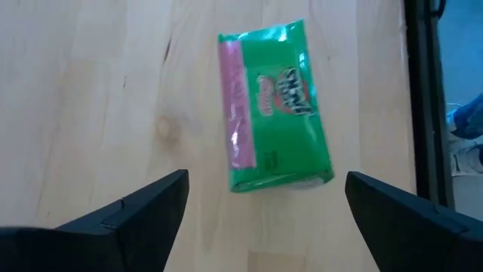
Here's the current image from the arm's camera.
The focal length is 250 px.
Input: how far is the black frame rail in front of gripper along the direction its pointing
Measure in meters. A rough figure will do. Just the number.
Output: 0.13
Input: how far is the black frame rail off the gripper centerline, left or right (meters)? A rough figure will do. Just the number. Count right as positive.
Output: 0.16
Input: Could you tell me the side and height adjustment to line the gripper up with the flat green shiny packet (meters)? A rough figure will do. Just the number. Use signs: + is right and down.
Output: [0.00, -0.03]
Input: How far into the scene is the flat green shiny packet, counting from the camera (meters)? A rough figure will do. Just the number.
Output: 0.10
